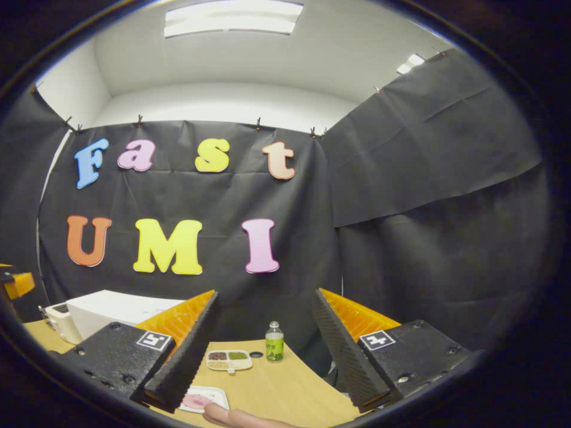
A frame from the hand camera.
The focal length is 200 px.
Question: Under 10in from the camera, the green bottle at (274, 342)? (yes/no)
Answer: no

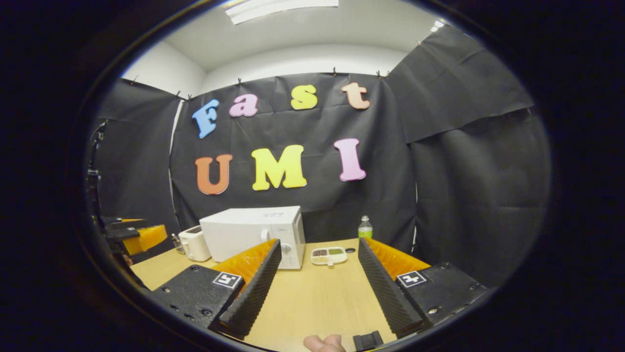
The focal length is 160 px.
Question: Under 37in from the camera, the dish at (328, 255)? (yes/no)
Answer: yes

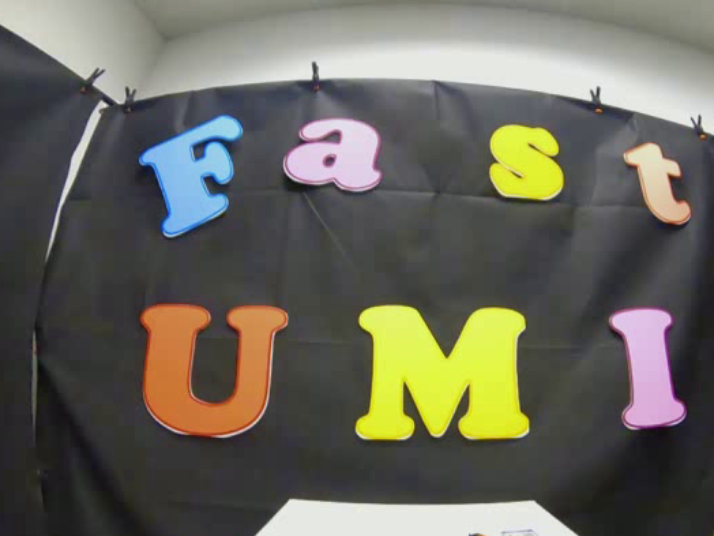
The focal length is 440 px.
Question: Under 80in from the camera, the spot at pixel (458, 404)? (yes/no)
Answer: yes

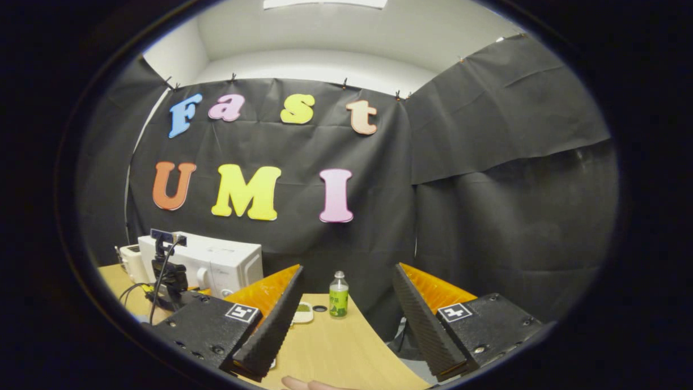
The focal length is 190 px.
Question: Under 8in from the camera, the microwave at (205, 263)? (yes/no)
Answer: no

